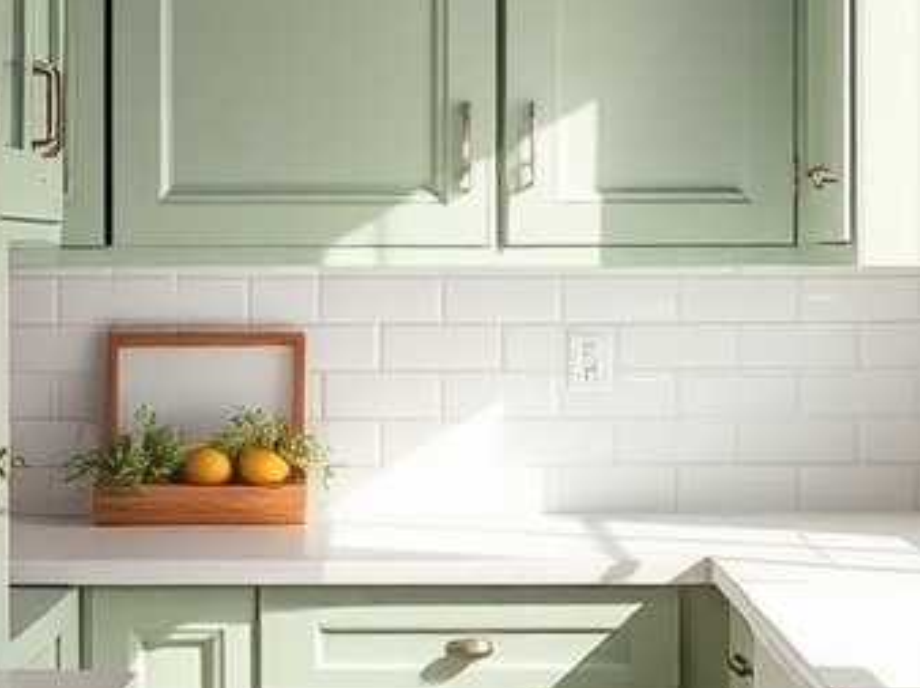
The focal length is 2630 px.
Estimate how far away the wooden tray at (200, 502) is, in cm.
441.8
